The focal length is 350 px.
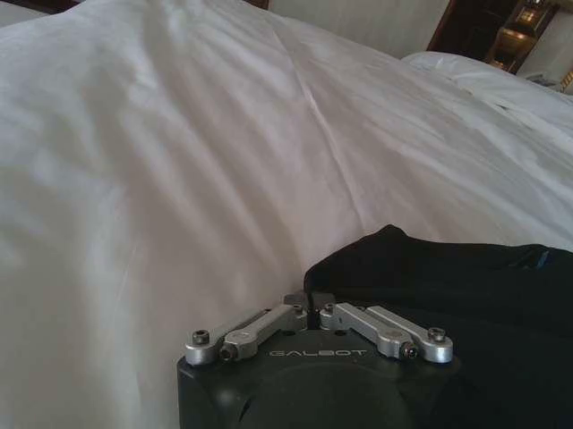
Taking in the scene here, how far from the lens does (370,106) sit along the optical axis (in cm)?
56.2

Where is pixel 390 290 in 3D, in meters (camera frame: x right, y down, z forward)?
(0.064, 0.045, 0.218)

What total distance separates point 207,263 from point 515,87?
1177 millimetres

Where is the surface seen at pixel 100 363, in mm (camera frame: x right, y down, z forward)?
(-71, 55, 132)

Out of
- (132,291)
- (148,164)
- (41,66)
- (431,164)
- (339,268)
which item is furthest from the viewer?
(431,164)

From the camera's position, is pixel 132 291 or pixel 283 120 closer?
pixel 132 291

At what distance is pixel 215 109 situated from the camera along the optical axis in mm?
366

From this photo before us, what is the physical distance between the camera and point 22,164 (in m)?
0.205

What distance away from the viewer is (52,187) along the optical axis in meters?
0.199

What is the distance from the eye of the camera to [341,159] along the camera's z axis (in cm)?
34.9

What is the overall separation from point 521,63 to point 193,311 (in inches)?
106.76

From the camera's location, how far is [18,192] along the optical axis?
0.613 ft

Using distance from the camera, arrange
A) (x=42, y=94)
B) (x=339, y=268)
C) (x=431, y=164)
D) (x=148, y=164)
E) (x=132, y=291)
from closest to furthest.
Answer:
(x=132, y=291), (x=339, y=268), (x=148, y=164), (x=42, y=94), (x=431, y=164)

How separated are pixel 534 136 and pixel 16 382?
92.8cm

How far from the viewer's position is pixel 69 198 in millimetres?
196

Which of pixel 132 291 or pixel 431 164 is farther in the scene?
pixel 431 164

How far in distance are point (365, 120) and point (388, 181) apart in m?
0.181

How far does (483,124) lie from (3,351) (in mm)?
787

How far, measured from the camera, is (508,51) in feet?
6.715

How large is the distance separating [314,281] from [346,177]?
0.141 meters

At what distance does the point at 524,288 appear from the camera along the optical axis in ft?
0.832

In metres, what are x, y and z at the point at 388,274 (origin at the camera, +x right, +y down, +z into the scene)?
(0.066, 0.037, 0.234)

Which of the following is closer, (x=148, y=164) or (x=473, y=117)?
(x=148, y=164)
